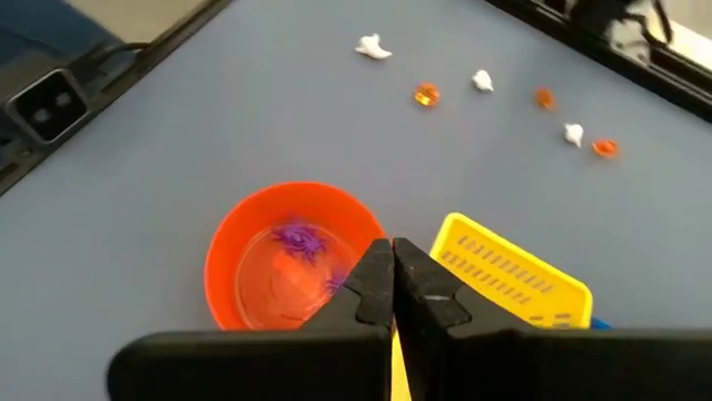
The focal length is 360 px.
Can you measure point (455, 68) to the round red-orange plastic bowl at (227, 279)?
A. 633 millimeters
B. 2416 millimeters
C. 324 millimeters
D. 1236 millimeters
C
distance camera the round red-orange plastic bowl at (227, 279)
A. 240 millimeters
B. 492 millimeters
A
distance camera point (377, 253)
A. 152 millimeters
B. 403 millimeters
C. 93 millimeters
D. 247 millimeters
C
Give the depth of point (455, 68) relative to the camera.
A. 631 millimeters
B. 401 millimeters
B
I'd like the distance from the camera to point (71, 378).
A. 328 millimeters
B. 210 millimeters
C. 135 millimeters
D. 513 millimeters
B
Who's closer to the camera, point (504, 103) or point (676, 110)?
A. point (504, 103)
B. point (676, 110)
A
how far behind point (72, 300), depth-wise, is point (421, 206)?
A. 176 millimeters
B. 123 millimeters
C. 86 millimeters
C
